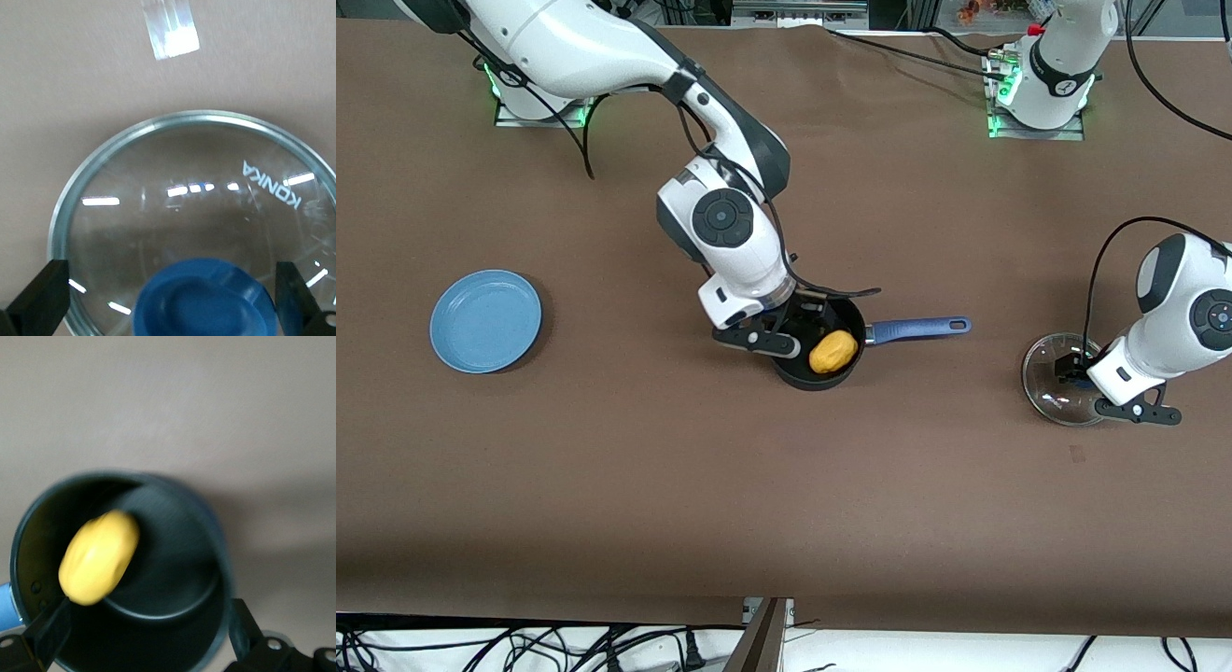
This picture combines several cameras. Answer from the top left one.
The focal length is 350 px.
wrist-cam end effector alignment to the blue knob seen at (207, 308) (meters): right by 0.015, down by 0.008
